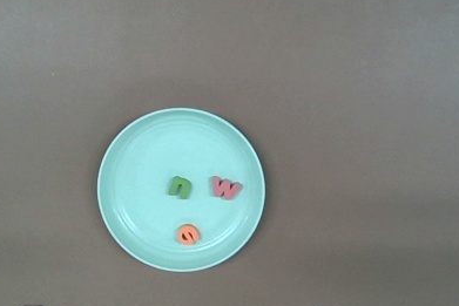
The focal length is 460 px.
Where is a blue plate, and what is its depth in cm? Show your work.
Location: (193, 145)
Opposite edges: (98, 189), (264, 189)
Apparent span = 264 - 98 = 166 px
Physical span ≈ 19.9 cm
Depth = focal length × physical span / apparent span = 460 × 19.9 / 166 = 55.1 cm
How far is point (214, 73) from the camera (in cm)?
54.2
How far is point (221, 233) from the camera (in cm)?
56.3
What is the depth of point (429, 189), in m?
0.554
